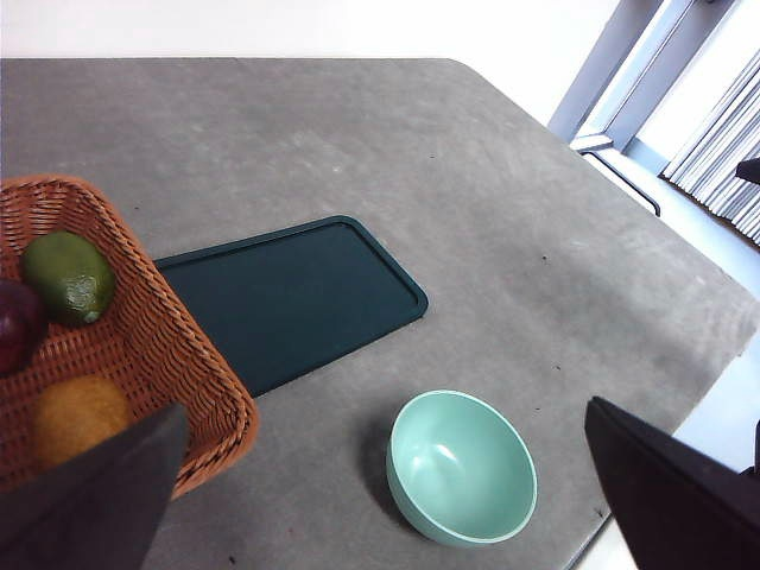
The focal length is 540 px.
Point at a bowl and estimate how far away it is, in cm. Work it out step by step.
Pixel: (460, 469)
Edges: (461, 393), (461, 545)
Size in the image = 545 − 393 = 152 px
Actual size ≈ 12.1 cm
Distance = focal length × actual size / size in the image = 540 × 12.1 / 152 = 43.0 cm
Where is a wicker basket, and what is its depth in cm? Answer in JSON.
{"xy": [146, 343], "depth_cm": 40.8}
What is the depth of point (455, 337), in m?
0.576
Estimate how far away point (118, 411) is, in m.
0.347
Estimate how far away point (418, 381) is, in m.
0.517
